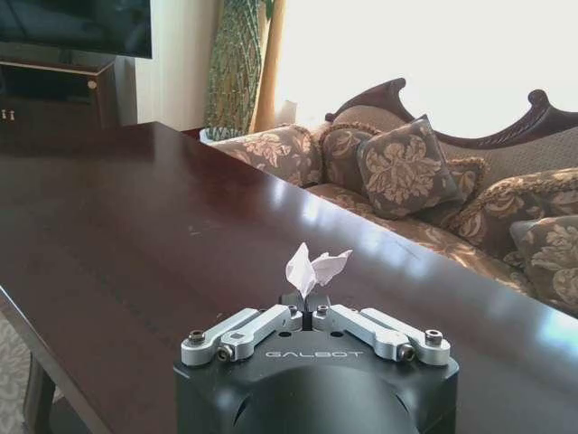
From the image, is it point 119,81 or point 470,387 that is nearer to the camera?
point 470,387

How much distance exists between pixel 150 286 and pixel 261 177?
339 mm

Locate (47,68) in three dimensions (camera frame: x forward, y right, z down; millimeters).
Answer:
(2017, -1373, -877)

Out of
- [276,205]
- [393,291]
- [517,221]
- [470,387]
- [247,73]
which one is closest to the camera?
[470,387]

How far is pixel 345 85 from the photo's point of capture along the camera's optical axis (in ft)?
7.989

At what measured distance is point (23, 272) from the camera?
372 mm

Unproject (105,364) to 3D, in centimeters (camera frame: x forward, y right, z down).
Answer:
(29.9, -15.4, 12.4)

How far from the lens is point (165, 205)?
533 millimetres

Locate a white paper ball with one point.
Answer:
[313,268]

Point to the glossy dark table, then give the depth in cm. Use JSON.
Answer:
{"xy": [136, 227], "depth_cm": 47.6}

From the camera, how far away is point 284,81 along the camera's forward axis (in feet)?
9.029

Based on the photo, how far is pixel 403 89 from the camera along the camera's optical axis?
5.492ft

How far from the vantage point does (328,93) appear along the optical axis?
100.06 inches

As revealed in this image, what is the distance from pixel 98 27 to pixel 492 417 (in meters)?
2.488

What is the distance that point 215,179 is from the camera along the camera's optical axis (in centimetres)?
63.6

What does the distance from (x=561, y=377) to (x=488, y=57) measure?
5.154ft

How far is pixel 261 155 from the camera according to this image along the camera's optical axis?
55.15 inches

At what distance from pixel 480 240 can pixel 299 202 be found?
1.020 metres

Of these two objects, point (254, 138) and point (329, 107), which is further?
point (329, 107)
